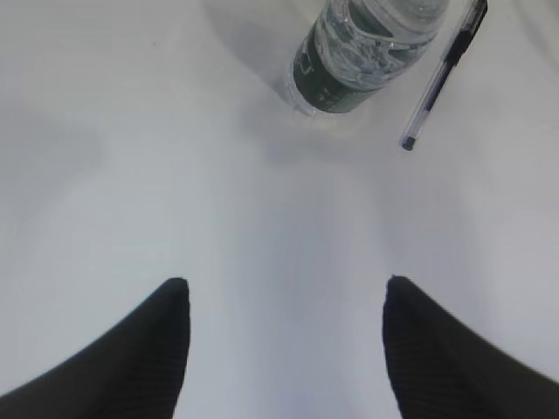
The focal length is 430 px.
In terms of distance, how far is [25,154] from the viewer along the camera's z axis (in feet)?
0.960

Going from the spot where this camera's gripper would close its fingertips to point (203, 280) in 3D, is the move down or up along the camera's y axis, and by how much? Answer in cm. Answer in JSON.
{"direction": "down", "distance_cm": 3.0}

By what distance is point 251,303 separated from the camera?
314 mm

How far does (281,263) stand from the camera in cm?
32.1

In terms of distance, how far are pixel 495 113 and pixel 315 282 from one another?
0.700 ft

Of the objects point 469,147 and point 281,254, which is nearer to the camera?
point 281,254

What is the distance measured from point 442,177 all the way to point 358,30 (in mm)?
179

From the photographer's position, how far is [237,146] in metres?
0.323

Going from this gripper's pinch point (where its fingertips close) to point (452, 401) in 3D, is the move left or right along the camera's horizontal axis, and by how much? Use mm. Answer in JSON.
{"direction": "right", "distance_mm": 29}

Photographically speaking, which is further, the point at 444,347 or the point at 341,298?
the point at 341,298

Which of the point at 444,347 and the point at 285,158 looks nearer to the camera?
the point at 444,347

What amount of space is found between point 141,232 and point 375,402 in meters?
0.215

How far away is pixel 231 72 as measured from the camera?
1.072 ft

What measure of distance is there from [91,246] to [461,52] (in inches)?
12.89

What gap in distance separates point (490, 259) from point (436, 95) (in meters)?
0.144

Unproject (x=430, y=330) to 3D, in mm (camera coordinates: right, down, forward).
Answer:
(31, 28, 89)

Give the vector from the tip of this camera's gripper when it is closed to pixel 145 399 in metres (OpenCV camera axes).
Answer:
(-0.029, 0.009, -0.035)

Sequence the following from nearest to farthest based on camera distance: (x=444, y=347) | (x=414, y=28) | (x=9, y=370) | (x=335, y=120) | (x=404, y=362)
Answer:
1. (x=444, y=347)
2. (x=404, y=362)
3. (x=414, y=28)
4. (x=9, y=370)
5. (x=335, y=120)

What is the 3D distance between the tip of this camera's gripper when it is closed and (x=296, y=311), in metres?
0.207

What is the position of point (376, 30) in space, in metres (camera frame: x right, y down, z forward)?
(0.048, -0.082, 0.216)

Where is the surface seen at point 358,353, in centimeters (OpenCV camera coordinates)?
(5.9, 12.1, 32.7)

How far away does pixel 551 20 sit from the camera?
1.283 feet

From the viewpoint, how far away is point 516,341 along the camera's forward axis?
0.358 m

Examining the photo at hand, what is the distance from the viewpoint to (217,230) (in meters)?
0.314

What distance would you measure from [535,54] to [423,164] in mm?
151

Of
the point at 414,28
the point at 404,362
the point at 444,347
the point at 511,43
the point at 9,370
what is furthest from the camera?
the point at 511,43

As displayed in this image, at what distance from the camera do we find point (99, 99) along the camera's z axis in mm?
306
